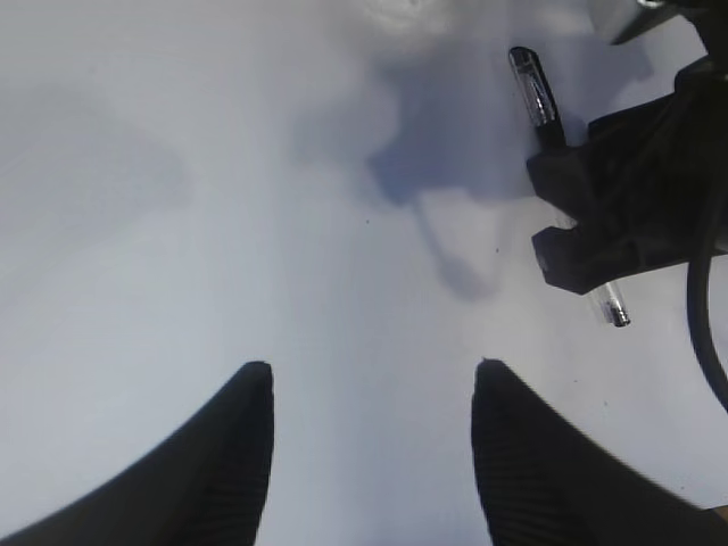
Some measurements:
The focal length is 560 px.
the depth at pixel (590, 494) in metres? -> Approximately 0.071 m.
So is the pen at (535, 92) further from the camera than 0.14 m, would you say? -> Yes.
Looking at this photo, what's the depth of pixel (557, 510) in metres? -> Approximately 0.073 m.
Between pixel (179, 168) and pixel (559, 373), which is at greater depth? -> Pixel (559, 373).
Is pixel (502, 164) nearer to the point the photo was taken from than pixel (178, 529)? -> No.
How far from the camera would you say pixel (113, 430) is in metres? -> Approximately 0.248 m.
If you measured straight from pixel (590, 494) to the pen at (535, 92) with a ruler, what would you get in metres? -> Approximately 0.232 m.
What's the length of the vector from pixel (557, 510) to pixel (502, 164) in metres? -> Approximately 0.221 m.
